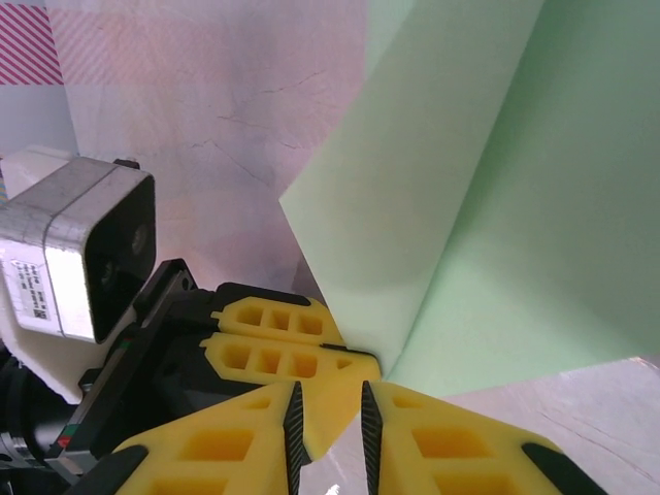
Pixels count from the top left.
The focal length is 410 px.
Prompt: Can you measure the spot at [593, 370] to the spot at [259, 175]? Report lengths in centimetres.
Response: 15.4 cm

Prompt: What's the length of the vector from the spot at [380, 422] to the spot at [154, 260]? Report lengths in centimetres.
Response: 10.7 cm

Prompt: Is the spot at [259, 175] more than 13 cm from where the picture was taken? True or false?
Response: true

